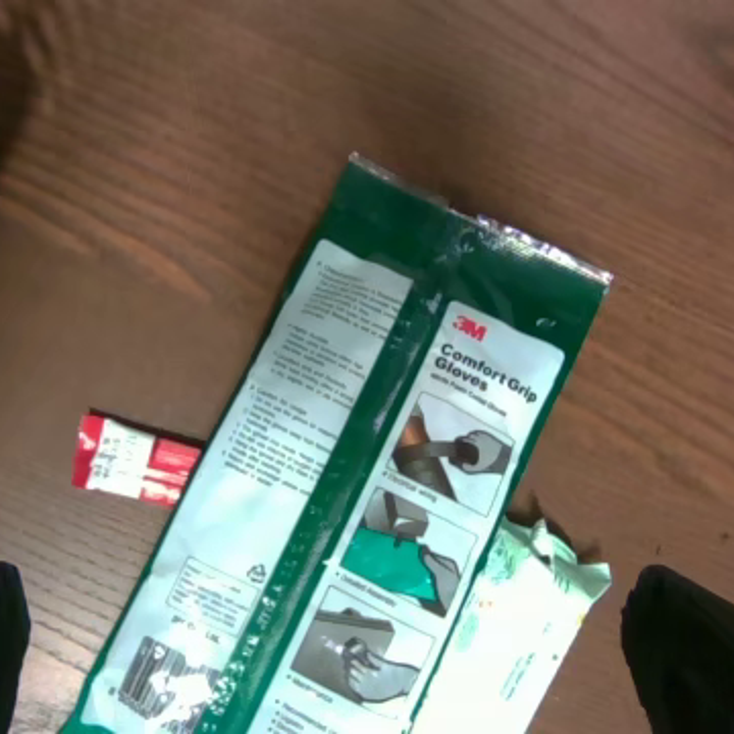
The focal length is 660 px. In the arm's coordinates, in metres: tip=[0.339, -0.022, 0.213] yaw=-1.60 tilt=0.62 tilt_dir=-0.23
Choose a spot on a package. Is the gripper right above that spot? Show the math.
Package: pixel (282, 633)
Spot straight below the gripper: (251, 513)
Gap right in the picture: about 0.014 m
Gap up in the picture: about -0.050 m
Picture right, in the arm's axes = (cos(yaw), sin(yaw)) = (cos(-1.60), sin(-1.60)) = (-0.029, -1.000)
Picture up, in the arm's axes = (-sin(yaw), cos(yaw)) = (1.000, -0.029)
Move = gap right * picture right + gap up * picture up = 0.014 * (-0.029, -1.000) + (-0.050) * (1.000, -0.029) = (-0.050, -0.013) m
Goal = tip + move = (0.339, -0.022) + (-0.050, -0.013) = (0.289, -0.035) m
Length of the move = sqrt((-0.050)^2 + (-0.013)^2) = 0.052 m
Lined up (within 0.02 m)? 0.052 >= 0.02, so no
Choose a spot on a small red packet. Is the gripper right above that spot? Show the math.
Small red packet: pixel (137, 459)
Spot straight below the gripper: (251, 513)
Gap right in the picture: about -0.053 m
Gap up in the picture: about 0.023 m
Picture right, in the arm's axes = (cos(yaw), sin(yaw)) = (cos(-1.60), sin(-1.60)) = (-0.029, -1.000)
Picture up, in the arm's axes = (-sin(yaw), cos(yaw)) = (1.000, -0.029)
Move = gap right * picture right + gap up * picture up = -0.053 * (-0.029, -1.000) + 0.023 * (1.000, -0.029) = (0.025, 0.052) m
Goal = tip + move = (0.339, -0.022) + (0.025, 0.052) = (0.364, 0.030) m
Length of the move = sqrt(0.025^2 + 0.052^2) = 0.058 m
Lined up (within 0.02 m)? 0.058 >= 0.02, so no
